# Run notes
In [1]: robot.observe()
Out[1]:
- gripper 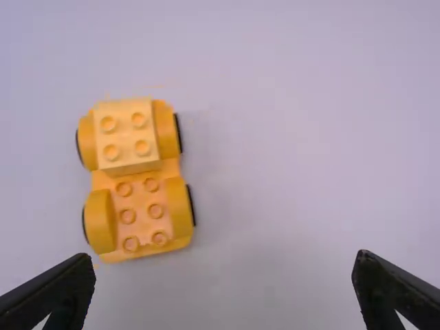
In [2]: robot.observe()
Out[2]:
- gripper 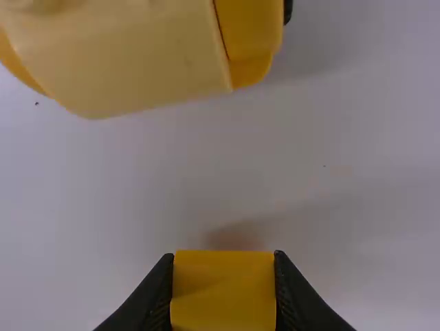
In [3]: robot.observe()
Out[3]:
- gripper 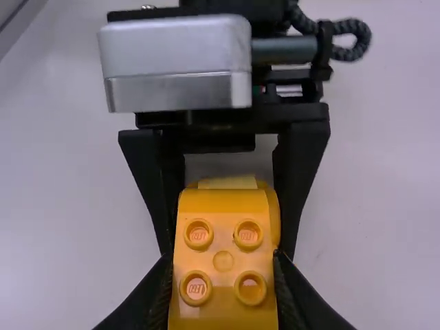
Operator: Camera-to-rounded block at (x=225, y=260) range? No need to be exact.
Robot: 84 millimeters
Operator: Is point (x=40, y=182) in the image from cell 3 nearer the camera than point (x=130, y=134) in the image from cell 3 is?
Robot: no
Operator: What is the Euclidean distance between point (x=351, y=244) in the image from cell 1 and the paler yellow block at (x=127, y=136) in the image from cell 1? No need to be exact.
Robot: 163 millimeters
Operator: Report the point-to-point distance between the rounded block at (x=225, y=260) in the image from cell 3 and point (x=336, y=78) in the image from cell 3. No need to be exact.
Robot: 232 millimeters
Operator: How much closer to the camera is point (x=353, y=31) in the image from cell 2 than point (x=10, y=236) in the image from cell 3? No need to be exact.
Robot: 102 millimeters
